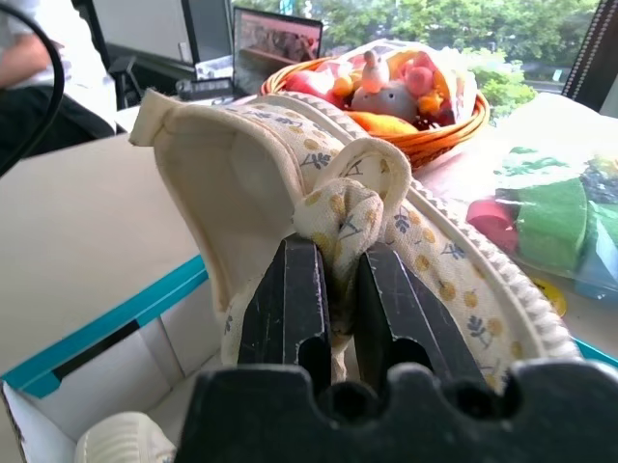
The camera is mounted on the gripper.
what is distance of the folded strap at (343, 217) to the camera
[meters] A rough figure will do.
Approximately 0.09 meters.

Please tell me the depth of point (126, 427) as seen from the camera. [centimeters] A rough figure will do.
Roughly 18 centimeters from the viewpoint.

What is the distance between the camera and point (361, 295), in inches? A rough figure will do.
Looks like 3 inches.

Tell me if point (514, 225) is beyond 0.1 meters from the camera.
yes

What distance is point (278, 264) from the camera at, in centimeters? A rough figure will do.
Around 8 centimeters.

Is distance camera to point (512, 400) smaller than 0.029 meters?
no

